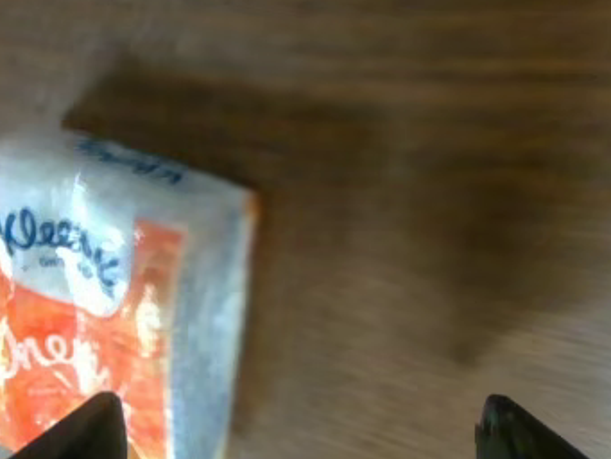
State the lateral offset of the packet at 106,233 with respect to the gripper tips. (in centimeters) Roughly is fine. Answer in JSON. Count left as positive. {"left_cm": 3}
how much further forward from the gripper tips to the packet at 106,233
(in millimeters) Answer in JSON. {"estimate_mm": 14}
